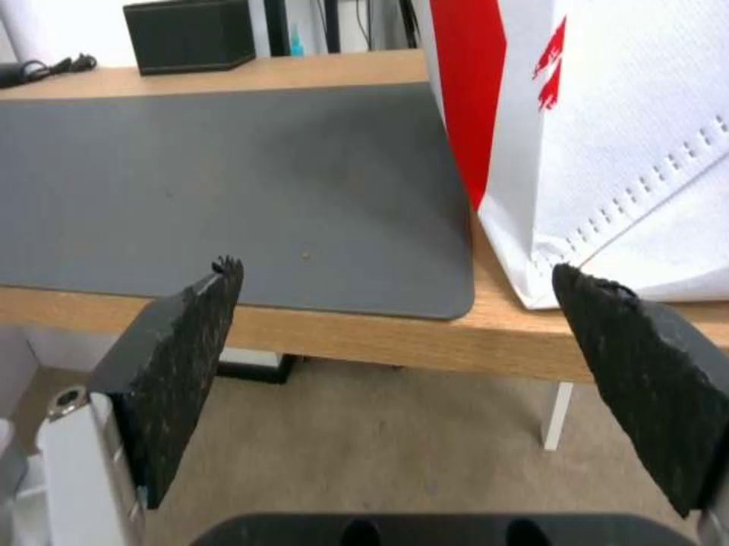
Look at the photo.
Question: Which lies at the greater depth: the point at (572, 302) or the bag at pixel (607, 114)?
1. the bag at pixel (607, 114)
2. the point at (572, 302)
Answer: 1

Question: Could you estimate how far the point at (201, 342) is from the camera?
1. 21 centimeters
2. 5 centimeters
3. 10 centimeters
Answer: 3

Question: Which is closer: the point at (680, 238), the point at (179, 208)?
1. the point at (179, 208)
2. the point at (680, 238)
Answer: 2

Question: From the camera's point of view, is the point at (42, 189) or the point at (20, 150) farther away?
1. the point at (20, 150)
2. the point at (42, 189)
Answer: 1

